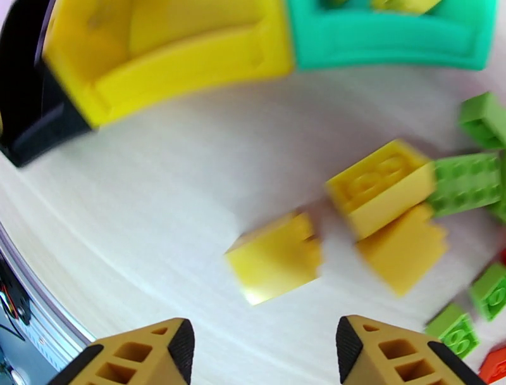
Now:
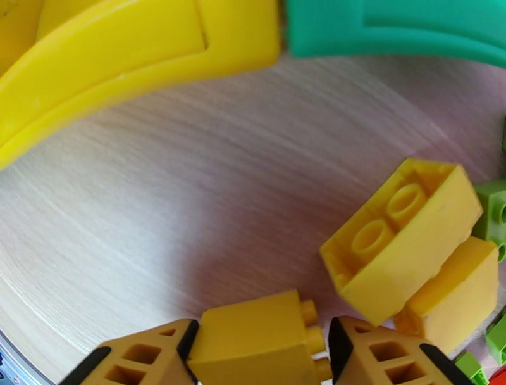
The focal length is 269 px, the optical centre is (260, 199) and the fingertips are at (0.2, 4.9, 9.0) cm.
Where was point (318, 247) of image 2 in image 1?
[324, 182]
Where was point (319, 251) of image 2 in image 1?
[325, 184]
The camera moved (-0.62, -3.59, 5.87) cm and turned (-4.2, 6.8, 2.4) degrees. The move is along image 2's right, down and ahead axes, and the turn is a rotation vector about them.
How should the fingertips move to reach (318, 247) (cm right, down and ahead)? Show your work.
Same point in image 1: (324, 182)
Lens distortion: small
With the camera's turn undone = (324, 182) rotated by (4.2, -6.8, -2.4) degrees = (290, 161)
Parallax in y = 161 - 247 = -86 px
Pixels from centre = 161 - 199 = -38 px
Depth = (focal length * move down - pixels from centre * move ahead) / parallax = (269 * (-3.59) - (-38) * 5.87) / (-86) = (-965.71 - (-223.06)) / (-86) = -742.65 / (-86) = 8.6 cm
Right of the camera = (x - centre x) * depth / focal length = (318 - 260) * 8.6 / 269 = 1.9 cm
Down from the camera = (y - centre y) * depth / focal length = (247 - 199) * 8.6 / 269 = 1.5 cm
From the fingertips = (right, down, depth) - fingertips = (1.9, 1.5, 8.6) - (0.2, 4.9, 9.0) = (1.7, -3.4, -0.4) cm
Is that point where the fingertips would close? no
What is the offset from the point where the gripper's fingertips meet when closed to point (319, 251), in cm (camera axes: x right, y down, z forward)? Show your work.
Same point in image 1: (325, 184)
Lens distortion: small
With the camera's turn undone = (325, 184) rotated by (4.2, -6.8, -2.4) degrees = (291, 163)
Parallax in y = 163 - 251 = -88 px
Pixels from centre = 163 - 199 = -36 px
Depth = (focal length * move down - pixels from centre * move ahead) / parallax = (269 * (-3.59) - (-36) * 5.87) / (-88) = (-965.71 - (-211.32)) / (-88) = -754.39 / (-88) = 8.6 cm
Right of the camera = (x - centre x) * depth / focal length = (319 - 260) * 8.6 / 269 = 1.9 cm
Down from the camera = (y - centre y) * depth / focal length = (251 - 199) * 8.6 / 269 = 1.7 cm
From the fingertips = (right, down, depth) - fingertips = (1.9, 1.7, 8.6) - (0.2, 4.9, 9.0) = (1.7, -3.2, -0.4) cm
Is that point where the fingertips would close? no
